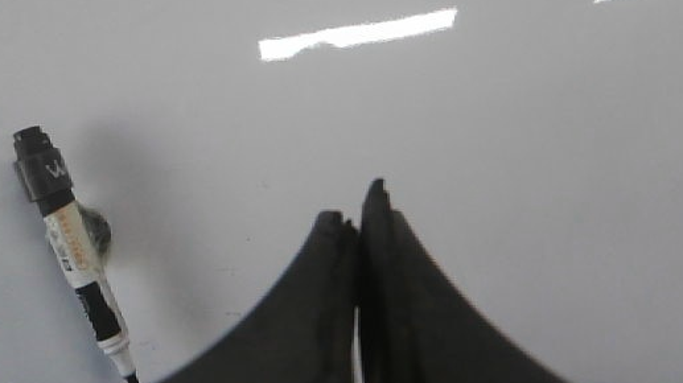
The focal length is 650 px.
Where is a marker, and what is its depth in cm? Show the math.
Location: (40, 165)
Edge pixels: (23, 129), (135, 372)
Size in the image = sqrt((135 - 23)^2 + (372 - 129)^2) = 268 px
Real size: about 13.2 cm
Distance = focal length * real size / size in the image = 650 * 13.2 / 268 = 32.0 cm
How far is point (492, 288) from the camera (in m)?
0.386
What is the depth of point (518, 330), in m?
0.390
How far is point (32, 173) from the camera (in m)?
0.309
